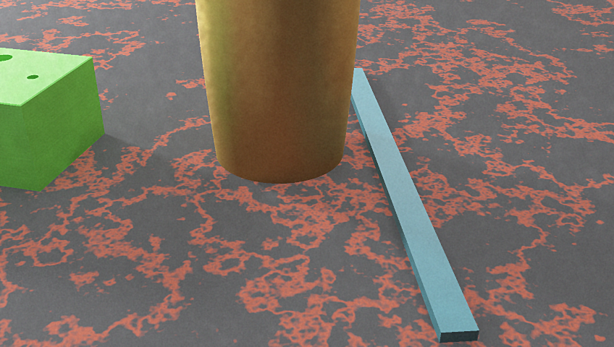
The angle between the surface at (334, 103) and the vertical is 4°.
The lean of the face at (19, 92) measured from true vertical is 90°.
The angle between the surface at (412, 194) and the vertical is 90°.
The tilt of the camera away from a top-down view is 59°.
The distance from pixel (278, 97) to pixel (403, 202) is 0.08 m.
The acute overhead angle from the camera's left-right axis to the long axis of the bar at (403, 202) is 85°.
